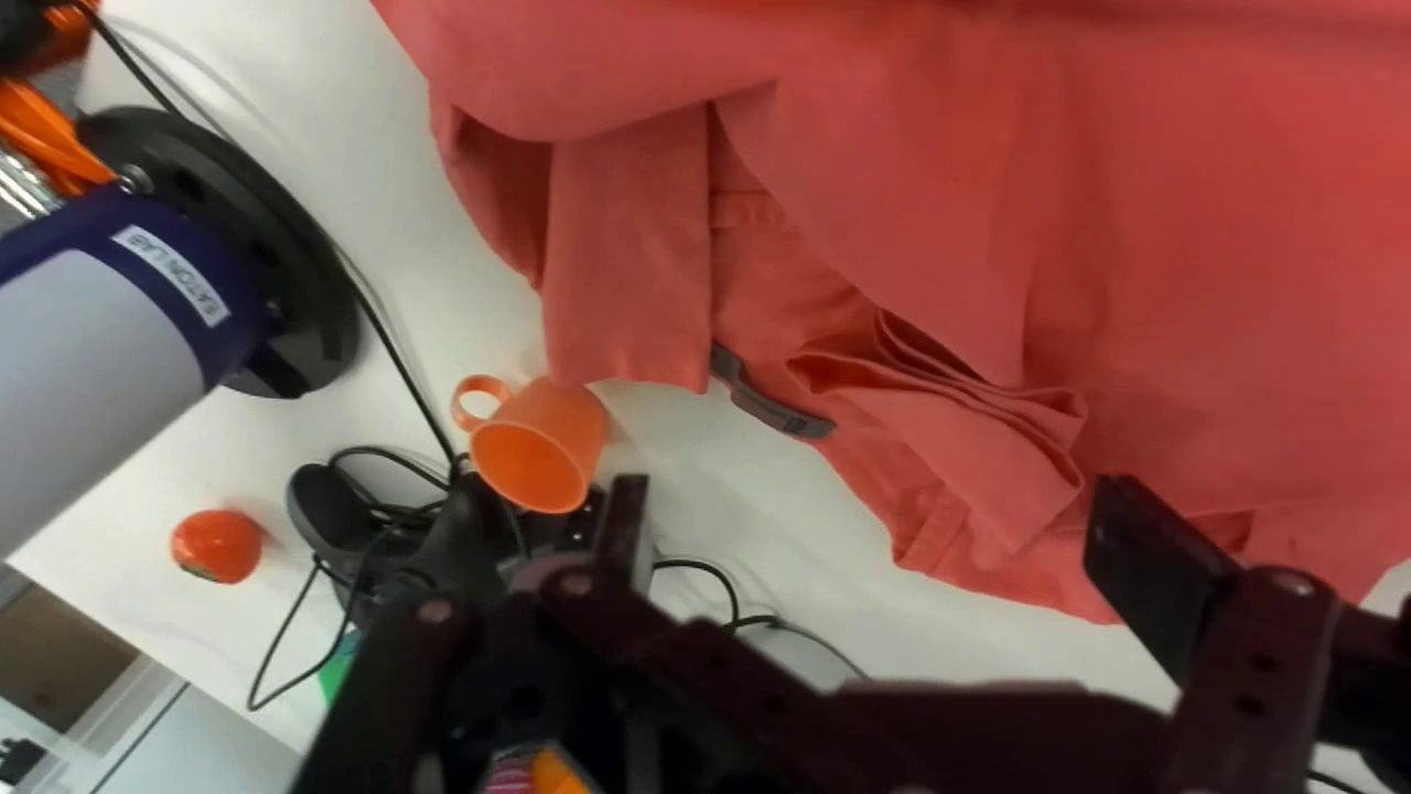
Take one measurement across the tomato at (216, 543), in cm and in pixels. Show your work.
True span ≈ 5.0 cm
Edges: (204, 578), (230, 508)
Span in the image = √((230 - 204)² + (578 - 508)²) = 75 px
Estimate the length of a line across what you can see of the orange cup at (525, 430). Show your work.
True span ≈ 5.7 cm
Edges: (510, 500), (538, 378)
Span in the image = √((538 - 510)² + (500 - 378)²) = 125 px
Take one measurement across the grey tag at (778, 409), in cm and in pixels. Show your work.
True span ≈ 5.4 cm
Edges: (711, 363), (820, 438)
Span in the image = √((820 - 711)² + (438 - 363)²) = 132 px
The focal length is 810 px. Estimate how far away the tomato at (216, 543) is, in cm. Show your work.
Distance = focal length · true span / span in the image = 810 · 5.0 / 75 = 54.0 cm
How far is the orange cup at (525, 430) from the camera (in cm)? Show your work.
Distance = focal length · true span / span in the image = 810 · 5.7 / 125 = 36.9 cm
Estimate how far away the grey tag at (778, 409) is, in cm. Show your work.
Distance = focal length · true span / span in the image = 810 · 5.4 / 132 = 33.1 cm
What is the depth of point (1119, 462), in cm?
27.6
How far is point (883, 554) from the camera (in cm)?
37.5
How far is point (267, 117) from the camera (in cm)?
32.9
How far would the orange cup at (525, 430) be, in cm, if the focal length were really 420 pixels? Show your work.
Distance = focal length · true span / span in the image = 420 · 5.7 / 125 = 19.2 cm
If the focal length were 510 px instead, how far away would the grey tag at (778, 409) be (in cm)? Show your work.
Distance = focal length · true span / span in the image = 510 · 5.4 / 132 = 20.9 cm
